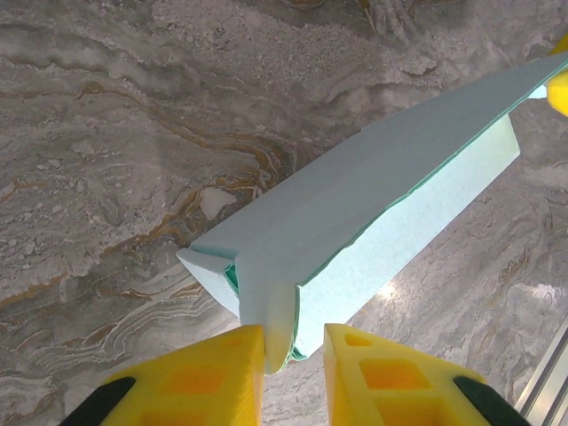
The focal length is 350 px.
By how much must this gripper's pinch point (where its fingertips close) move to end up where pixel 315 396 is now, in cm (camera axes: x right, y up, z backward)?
(1.6, -8.4, -13.2)

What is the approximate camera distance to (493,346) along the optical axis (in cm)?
29.1

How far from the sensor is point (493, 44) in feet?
1.08

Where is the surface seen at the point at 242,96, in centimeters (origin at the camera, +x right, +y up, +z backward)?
(-2.9, 7.6, -22.5)

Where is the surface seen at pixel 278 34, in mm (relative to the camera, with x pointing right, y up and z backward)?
(-7, 124, -239)

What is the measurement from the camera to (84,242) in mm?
182

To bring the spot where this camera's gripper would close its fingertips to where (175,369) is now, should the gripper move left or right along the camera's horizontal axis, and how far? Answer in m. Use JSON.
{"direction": "left", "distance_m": 0.024}

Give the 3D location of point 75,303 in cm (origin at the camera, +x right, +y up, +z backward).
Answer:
(-10.9, -4.6, -17.8)

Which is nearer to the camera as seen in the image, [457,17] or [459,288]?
[459,288]

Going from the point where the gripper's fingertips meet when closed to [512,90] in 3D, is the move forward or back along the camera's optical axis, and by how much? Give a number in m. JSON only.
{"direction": "forward", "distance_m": 0.040}

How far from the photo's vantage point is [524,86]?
5.13 inches

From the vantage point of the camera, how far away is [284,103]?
23.6 centimetres

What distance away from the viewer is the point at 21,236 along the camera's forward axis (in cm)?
17.1

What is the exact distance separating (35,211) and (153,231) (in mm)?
57

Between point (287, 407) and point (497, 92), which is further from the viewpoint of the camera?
point (287, 407)

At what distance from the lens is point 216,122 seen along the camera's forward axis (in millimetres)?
216

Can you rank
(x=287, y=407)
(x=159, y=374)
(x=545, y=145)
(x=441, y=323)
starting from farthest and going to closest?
(x=545, y=145)
(x=441, y=323)
(x=287, y=407)
(x=159, y=374)

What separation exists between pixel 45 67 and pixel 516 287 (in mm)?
385

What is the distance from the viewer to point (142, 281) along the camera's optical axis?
0.19 m

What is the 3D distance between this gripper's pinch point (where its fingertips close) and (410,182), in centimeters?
6.1

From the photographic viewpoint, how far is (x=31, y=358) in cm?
16.8

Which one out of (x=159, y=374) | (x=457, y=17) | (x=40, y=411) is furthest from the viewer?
(x=457, y=17)

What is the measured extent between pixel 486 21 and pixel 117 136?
34.6cm

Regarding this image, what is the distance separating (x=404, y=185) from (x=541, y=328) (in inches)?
12.17

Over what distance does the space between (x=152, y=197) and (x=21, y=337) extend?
0.302 feet

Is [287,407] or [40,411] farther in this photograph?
[287,407]

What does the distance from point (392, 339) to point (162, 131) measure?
210mm
